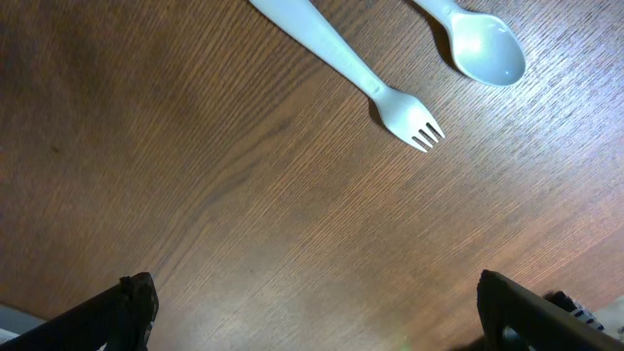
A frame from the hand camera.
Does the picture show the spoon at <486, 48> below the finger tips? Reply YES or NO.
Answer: NO.
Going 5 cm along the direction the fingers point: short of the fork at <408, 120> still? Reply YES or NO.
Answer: YES.
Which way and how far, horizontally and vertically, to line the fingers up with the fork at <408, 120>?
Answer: Right 6.3 cm, up 1.8 cm.
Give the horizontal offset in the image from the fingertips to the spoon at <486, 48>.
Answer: Right 10.4 cm.
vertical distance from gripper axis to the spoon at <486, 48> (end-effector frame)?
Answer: Up 6.2 cm.
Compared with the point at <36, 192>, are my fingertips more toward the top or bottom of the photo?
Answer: Bottom.
